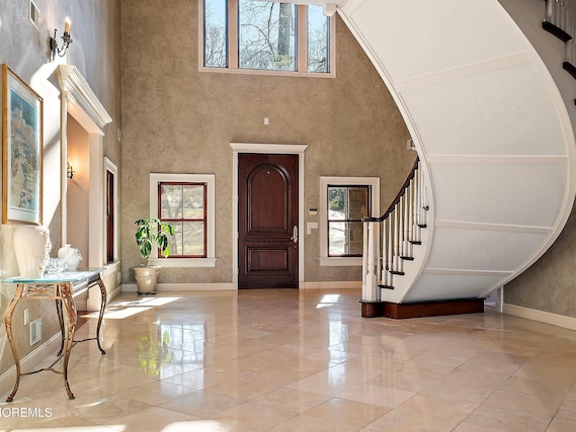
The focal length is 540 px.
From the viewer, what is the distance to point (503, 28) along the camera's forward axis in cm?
414

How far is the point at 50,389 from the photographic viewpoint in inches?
142

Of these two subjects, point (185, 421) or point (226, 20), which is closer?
point (185, 421)

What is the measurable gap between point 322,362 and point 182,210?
5.89 m

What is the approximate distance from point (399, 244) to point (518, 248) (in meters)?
1.30

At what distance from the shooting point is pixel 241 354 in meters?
4.67

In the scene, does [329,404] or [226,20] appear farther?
[226,20]

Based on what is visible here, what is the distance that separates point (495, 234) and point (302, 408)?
342 centimetres

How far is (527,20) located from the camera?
4129 mm

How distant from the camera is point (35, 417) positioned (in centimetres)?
305

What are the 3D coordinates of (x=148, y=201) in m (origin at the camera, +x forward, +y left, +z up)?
(9.52, 2.46, 0.25)

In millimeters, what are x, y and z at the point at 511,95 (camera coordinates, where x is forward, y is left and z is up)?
(4525, -1845, 994)

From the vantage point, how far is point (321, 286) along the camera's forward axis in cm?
1006

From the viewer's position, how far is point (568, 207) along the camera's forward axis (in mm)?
5358

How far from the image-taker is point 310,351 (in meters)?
4.80

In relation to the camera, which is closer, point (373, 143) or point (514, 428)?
point (514, 428)

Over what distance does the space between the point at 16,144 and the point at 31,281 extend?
1.05 m

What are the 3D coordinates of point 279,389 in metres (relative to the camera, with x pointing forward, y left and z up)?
(3.64, 0.05, -1.16)

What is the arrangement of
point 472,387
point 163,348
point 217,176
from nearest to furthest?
point 472,387 → point 163,348 → point 217,176

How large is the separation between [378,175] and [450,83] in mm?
5568

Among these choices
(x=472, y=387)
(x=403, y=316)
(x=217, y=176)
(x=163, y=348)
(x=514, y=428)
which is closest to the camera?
(x=514, y=428)

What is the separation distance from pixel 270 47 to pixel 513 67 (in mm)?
6418

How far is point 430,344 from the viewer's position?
511 cm
